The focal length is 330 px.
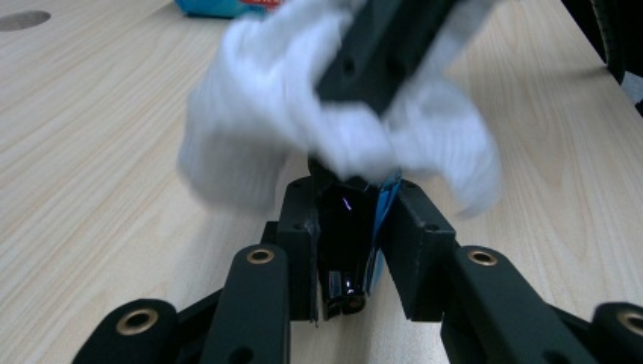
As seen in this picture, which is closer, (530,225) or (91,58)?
(530,225)

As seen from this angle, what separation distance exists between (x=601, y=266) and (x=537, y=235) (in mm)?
25

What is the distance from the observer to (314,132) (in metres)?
0.065

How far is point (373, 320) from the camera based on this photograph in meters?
0.123

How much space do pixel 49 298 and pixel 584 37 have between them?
16.24 inches

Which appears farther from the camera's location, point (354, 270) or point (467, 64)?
point (467, 64)

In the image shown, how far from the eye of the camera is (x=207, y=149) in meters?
0.075

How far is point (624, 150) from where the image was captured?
187 mm

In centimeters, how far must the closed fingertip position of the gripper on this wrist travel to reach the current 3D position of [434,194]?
7.0

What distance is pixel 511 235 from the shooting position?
148mm

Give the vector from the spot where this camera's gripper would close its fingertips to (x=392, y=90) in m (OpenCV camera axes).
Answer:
(0.007, -0.029, -0.035)

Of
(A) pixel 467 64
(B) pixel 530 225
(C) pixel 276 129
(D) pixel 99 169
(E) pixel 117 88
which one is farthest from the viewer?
(A) pixel 467 64

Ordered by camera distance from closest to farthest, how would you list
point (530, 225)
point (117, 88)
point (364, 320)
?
point (364, 320) < point (530, 225) < point (117, 88)

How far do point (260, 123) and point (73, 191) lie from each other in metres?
0.153

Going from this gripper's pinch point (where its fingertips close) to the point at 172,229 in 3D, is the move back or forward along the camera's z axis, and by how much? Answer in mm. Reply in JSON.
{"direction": "forward", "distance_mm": 37}

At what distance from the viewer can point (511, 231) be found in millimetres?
150

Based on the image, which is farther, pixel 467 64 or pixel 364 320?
pixel 467 64

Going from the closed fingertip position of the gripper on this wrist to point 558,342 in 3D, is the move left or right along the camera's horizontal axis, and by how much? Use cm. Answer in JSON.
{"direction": "right", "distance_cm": 2.5}

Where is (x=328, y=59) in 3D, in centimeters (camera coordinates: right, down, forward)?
(0.1, -2.6, 7.1)

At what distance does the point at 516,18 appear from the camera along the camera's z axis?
0.314 metres

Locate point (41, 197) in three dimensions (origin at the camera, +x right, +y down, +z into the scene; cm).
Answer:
(-14.0, 0.8, 16.4)

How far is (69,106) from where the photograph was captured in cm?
21.6

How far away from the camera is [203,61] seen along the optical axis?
0.257m

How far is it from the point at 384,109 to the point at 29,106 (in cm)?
25.1

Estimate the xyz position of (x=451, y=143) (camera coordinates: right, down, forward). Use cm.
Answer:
(3.4, -1.0, 8.6)

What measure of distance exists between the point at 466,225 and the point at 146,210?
5.98 inches
